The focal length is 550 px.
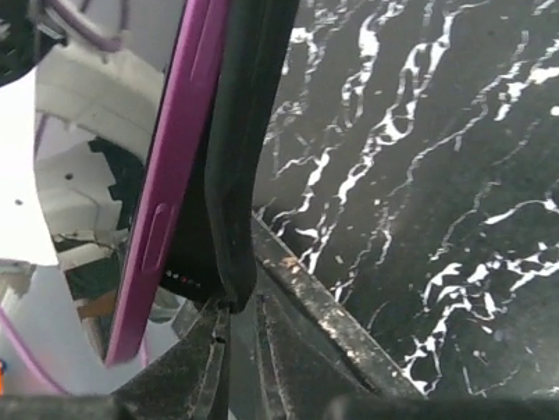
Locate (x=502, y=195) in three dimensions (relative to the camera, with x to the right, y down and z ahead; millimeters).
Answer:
(143, -9, 357)

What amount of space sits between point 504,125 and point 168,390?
0.335m

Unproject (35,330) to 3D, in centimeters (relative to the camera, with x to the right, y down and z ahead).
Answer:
(-34.8, 17.1, 75.1)

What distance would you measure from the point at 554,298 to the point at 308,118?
238mm

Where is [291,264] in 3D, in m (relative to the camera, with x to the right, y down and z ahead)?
(0.010, 0.047, 0.466)

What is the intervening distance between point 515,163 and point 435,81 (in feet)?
0.279

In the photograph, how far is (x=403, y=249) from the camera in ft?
1.303

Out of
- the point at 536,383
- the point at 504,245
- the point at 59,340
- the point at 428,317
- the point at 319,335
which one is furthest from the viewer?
the point at 59,340

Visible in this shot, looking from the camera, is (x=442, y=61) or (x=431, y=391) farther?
(x=442, y=61)

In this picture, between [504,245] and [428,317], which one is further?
[428,317]

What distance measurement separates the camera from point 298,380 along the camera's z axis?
3.44 inches

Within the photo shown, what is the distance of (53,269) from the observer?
739 mm

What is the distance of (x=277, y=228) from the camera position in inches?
18.80

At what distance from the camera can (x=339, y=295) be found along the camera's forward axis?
1.398ft

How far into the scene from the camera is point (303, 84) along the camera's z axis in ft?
1.577

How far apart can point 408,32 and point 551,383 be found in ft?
0.859

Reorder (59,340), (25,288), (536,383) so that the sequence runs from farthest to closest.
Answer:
(25,288)
(59,340)
(536,383)

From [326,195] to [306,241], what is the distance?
4.1 cm

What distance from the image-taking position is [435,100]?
0.397 meters

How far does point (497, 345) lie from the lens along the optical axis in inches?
13.61

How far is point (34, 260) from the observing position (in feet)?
1.406

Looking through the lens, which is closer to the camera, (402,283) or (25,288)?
(402,283)

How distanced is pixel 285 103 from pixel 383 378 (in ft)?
0.809
